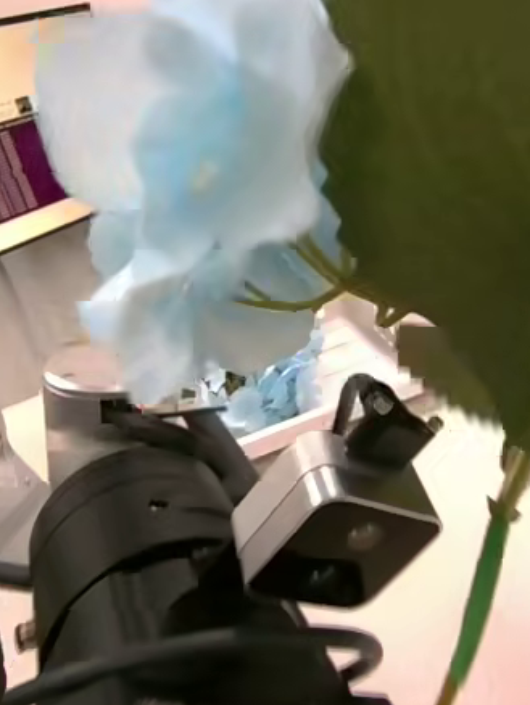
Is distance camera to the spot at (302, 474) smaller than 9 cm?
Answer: no
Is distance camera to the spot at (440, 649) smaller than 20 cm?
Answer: no
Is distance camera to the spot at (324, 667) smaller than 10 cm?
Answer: no
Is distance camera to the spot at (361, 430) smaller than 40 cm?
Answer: yes
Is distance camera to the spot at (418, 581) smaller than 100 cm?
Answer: yes
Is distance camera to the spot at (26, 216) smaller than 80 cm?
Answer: no
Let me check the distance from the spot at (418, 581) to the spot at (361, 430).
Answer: approx. 36.0 cm
